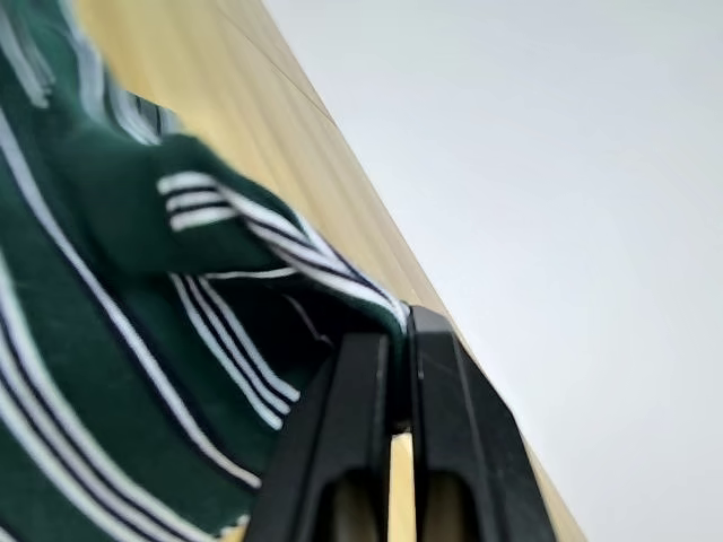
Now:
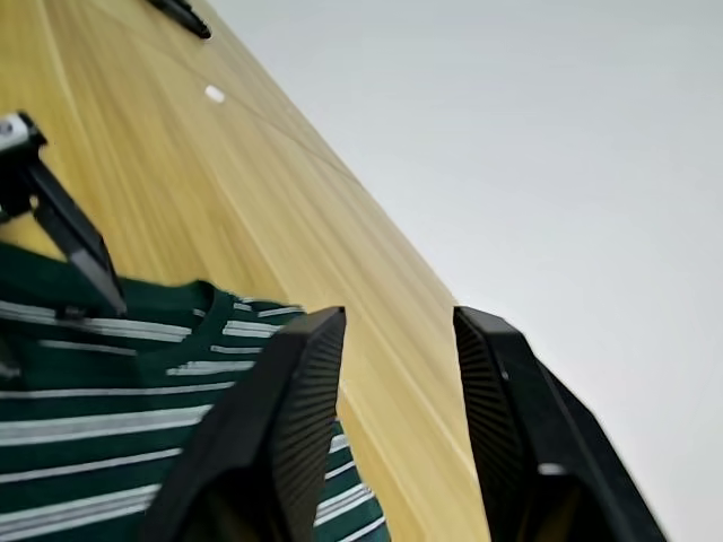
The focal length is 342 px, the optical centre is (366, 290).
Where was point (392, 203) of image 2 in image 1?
[371, 156]
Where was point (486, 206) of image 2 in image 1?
[468, 176]
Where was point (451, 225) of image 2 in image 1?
[429, 190]
